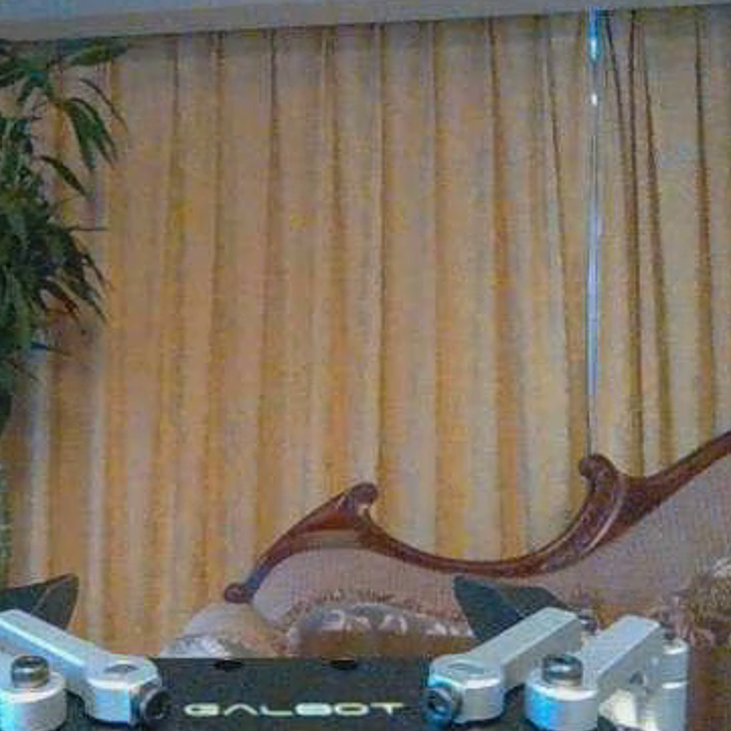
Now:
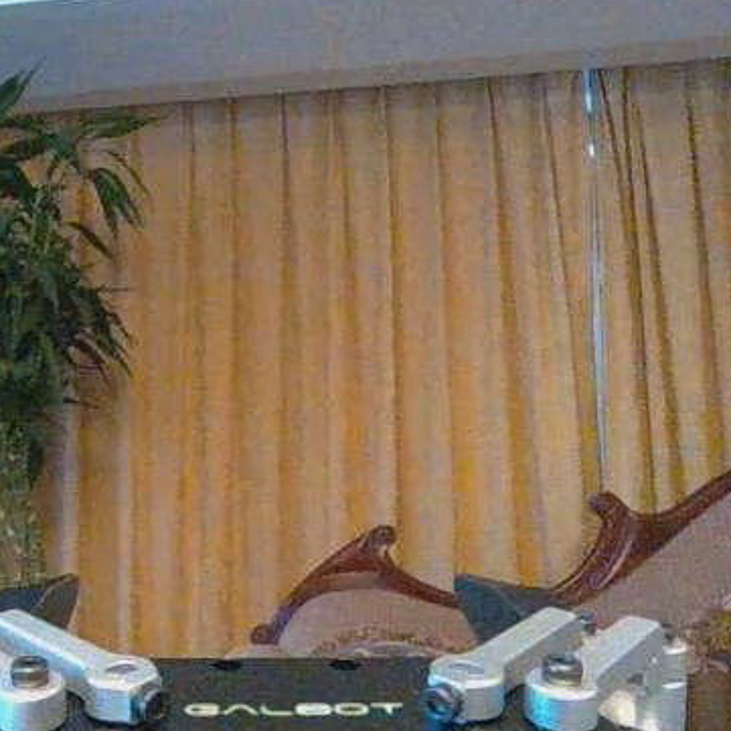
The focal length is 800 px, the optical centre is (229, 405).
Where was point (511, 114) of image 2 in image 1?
[512, 57]
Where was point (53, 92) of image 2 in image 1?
[26, 15]
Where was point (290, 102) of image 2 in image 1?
[279, 37]
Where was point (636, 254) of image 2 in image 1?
[635, 209]
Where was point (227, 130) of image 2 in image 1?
[212, 65]
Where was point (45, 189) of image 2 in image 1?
[15, 119]
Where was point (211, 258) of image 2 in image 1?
[193, 201]
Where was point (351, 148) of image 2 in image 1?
[343, 89]
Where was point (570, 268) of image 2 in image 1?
[566, 222]
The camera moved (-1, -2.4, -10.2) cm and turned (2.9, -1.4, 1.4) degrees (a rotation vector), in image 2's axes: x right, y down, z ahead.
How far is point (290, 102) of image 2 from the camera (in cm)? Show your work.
Match in image 1: (279, 37)
Lens distortion: small
Corrected for the turn = (279, 37) rotated by (-2.9, 1.4, -1.4) degrees = (289, 83)
Parallax in y = 83 - 102 = -19 px
Pixels from centre = 83 - 405 = -322 px
Depth = (focal length * move down - pixels from centre * move ahead) / parallax = (800 * (-2.4) - (-322) * (-10.2)) / (-19) = (-1920 - 3284.4) / (-19) = -5204.4 / (-19) = 273.9 cm
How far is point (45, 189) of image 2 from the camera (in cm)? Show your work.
Match in image 1: (15, 119)
Lens distortion: small
Corrected for the turn = (15, 119) rotated by (-2.9, 1.4, -1.4) degrees = (33, 170)
Parallax in y = 170 - 189 = -19 px
Pixels from centre = 170 - 405 = -235 px
Depth = (focal length * move down - pixels from centre * move ahead) / parallax = (800 * (-2.4) - (-235) * (-10.2)) / (-19) = (-1920 - 2397) / (-19) = -4317 / (-19) = 227.2 cm
